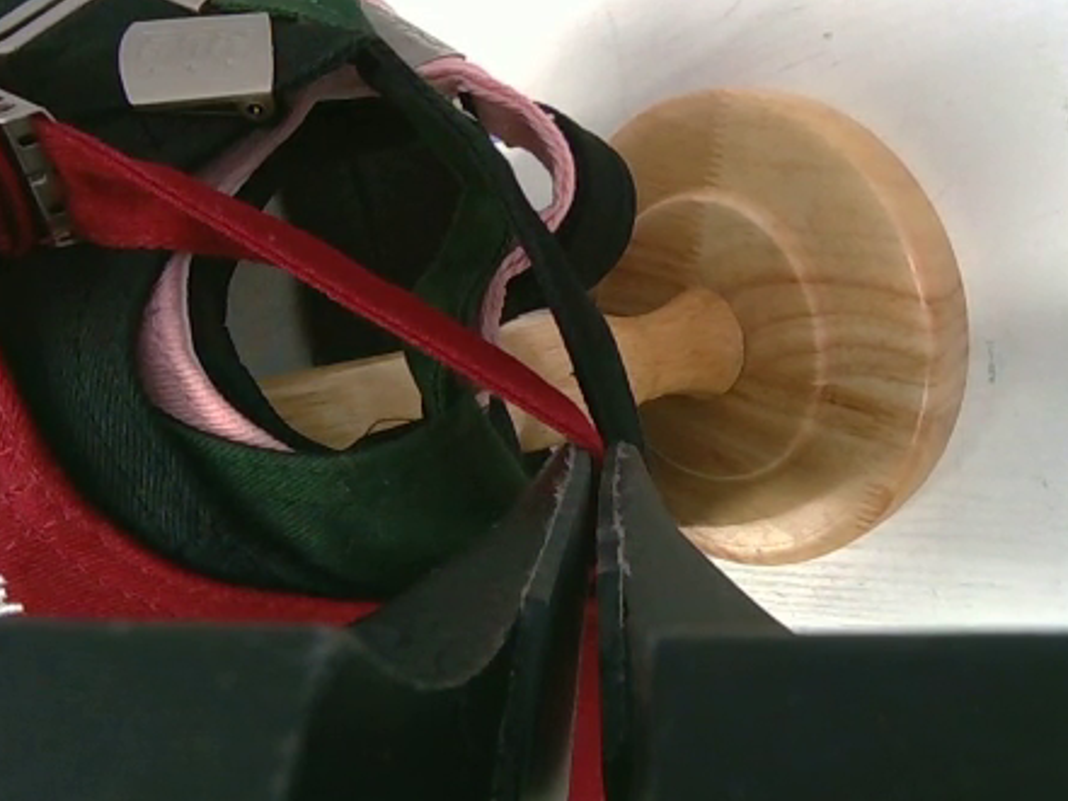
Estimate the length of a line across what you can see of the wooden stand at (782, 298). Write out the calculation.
True size ~ 14.2 cm
Edges: (716, 93), (859, 535)
Size in the image = sqrt((859 - 716)**2 + (535 - 93)**2) = 465 px
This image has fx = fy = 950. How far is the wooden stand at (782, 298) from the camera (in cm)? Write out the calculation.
Depth = focal length * true size / size in the image = 950 * 14.2 / 465 = 29.0 cm
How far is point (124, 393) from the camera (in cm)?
14.5
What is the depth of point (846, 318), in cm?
27.1
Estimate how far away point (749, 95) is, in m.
0.29
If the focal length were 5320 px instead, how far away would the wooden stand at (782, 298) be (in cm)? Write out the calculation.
Depth = focal length * true size / size in the image = 5320 * 14.2 / 465 = 162.5 cm
